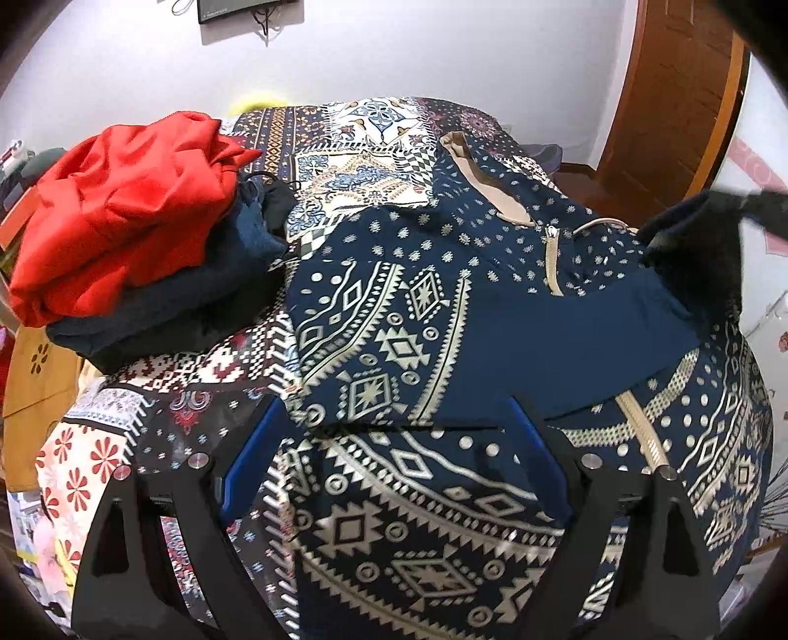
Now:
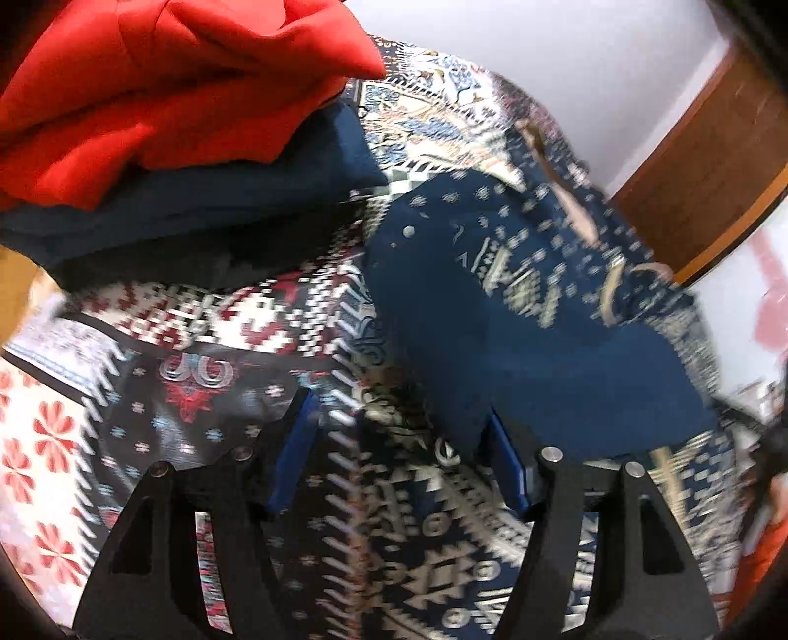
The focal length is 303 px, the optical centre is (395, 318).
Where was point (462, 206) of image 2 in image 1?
[360, 242]
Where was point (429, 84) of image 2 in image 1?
[351, 137]
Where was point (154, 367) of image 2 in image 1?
[167, 405]
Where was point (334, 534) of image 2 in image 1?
[269, 493]
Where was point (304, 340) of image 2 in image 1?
[251, 370]
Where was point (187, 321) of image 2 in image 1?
[187, 375]
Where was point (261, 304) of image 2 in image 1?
[224, 353]
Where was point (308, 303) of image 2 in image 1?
[252, 345]
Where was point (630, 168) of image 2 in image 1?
[602, 133]
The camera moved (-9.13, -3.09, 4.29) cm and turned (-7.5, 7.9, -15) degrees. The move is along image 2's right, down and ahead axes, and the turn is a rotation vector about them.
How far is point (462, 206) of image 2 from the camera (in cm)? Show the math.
Same point in image 1: (360, 242)
Lens distortion: small
Without the rotation = (360, 242) rotated by (7.5, -7.9, 15) degrees = (343, 184)
Parallax in x = 343 - 462 = -119 px
Pixels from centre = 343 - 395 = -52 px
Depth = (focal length * move right - pixels from centre * move ahead) / parallax = (303 * (-9.13) - (-52) * 4.29) / (-119) = (-2766.39 - (-223.08)) / (-119) = -2543.31 / (-119) = 21.4 cm
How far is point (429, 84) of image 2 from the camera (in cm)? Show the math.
Same point in image 1: (351, 137)
Lens distortion: too large to triangulate
Depth ≈ 35.1 cm
